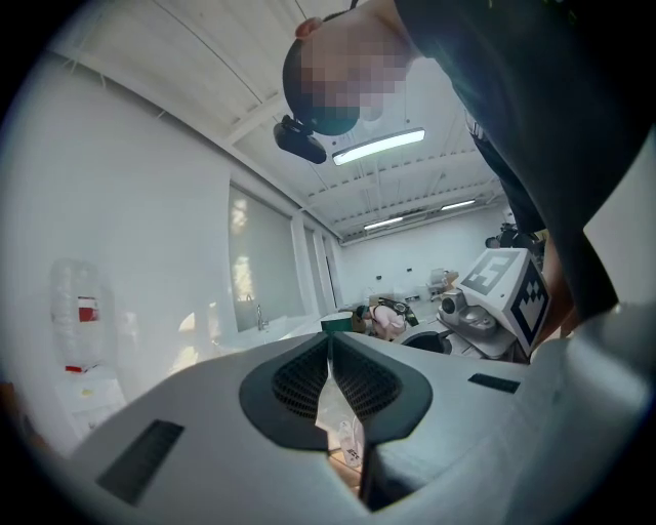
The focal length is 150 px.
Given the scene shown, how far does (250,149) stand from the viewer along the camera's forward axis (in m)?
1.659

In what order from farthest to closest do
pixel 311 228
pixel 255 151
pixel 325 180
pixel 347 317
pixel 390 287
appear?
pixel 390 287 > pixel 311 228 > pixel 325 180 > pixel 347 317 > pixel 255 151

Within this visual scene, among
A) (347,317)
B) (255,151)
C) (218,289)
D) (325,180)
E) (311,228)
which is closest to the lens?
(218,289)

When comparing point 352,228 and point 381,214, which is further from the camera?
point 352,228

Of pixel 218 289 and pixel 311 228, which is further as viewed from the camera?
pixel 311 228

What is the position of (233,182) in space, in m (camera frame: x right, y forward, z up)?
(-1.266, 1.784, 1.044)

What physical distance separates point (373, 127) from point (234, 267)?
2220 mm

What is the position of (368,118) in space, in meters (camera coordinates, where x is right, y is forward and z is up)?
(0.423, 1.211, 1.421)

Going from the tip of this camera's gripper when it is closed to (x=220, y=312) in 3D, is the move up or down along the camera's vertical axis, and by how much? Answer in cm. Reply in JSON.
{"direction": "down", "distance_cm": 41.6}

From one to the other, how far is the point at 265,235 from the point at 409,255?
14.257 ft

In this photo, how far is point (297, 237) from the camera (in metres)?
3.197

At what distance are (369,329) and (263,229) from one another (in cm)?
298.6

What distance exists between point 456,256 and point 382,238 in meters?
2.577

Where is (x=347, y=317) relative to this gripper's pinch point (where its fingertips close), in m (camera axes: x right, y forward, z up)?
(0.317, 2.143, -0.838)

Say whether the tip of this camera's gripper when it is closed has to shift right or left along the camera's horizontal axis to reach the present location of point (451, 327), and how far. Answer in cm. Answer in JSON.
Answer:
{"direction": "right", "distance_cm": 13.3}

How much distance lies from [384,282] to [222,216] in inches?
185.35

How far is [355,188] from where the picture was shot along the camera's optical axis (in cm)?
289.5

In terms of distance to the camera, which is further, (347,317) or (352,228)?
(352,228)

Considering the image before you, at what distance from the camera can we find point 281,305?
2.289 metres

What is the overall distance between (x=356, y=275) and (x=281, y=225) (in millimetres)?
3156

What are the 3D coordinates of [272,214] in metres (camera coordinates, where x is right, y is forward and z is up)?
(-0.966, 2.606, 0.784)

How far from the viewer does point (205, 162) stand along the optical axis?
48.42 inches

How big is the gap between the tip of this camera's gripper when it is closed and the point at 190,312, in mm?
1357

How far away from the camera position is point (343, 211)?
13.622ft

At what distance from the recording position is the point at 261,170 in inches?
74.22

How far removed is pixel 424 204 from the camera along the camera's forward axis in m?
3.879

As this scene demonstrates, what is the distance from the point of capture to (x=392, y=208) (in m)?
4.231
